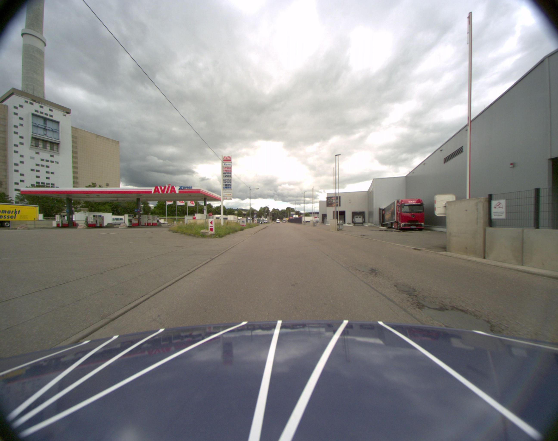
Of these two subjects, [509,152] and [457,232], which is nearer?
[457,232]

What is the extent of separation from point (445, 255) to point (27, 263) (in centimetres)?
1644

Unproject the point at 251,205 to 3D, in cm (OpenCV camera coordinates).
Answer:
(-571, -344, 3887)

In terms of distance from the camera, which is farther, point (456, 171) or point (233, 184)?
point (233, 184)

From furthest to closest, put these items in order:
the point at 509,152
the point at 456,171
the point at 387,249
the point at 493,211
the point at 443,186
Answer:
the point at 443,186, the point at 456,171, the point at 509,152, the point at 387,249, the point at 493,211

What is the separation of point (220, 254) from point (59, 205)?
108566mm

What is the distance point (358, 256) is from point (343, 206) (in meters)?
52.7

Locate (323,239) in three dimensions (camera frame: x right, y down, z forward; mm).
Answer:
(3163, 1241, 14419)

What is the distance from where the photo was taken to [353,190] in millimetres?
56963

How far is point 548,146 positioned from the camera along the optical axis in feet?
32.4

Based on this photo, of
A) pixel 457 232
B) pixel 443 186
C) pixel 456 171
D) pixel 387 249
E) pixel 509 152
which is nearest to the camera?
pixel 457 232

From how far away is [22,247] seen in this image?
1139cm

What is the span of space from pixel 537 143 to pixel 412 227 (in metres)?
13.4

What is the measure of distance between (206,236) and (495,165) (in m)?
21.7

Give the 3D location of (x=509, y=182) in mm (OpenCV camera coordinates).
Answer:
(14532, -2555, 12411)

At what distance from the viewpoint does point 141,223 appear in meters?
31.0

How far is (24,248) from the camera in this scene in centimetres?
1112

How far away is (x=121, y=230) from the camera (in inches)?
880

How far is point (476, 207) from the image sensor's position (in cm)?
683

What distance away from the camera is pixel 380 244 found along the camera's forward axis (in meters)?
11.2

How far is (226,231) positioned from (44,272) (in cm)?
1273

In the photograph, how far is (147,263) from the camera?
7.16m

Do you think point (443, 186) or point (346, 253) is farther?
point (443, 186)
